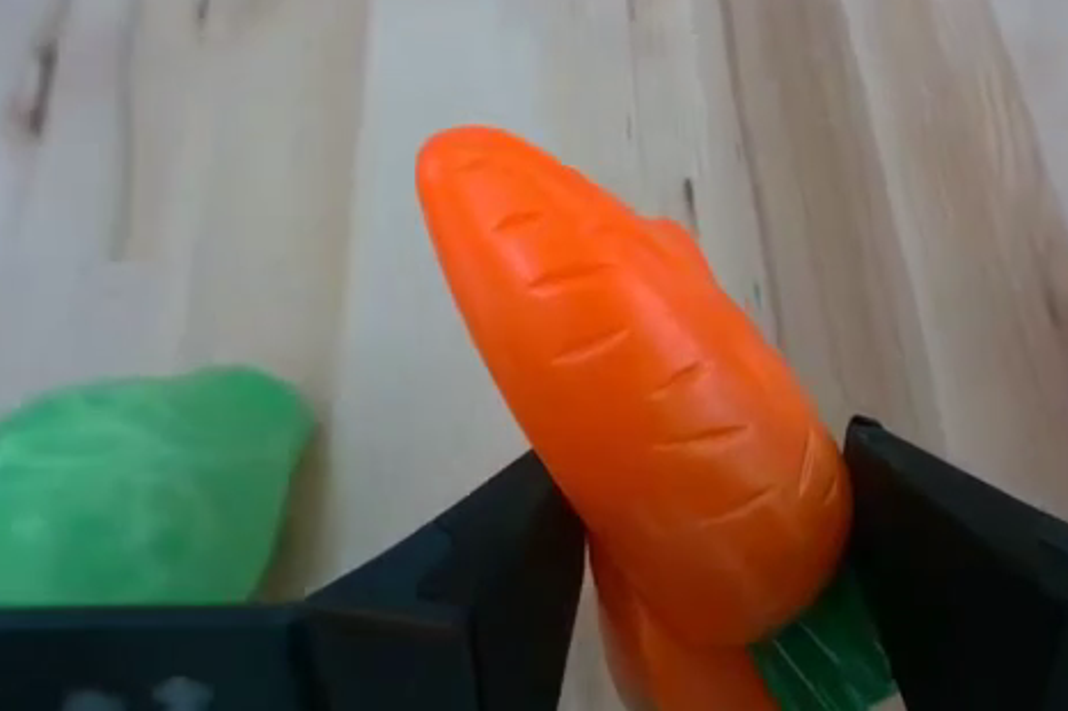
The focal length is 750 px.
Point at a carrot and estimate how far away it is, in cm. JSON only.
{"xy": [663, 411], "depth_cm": 8.0}
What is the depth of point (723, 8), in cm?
20.8
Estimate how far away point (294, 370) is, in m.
0.160
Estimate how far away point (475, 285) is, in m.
0.082
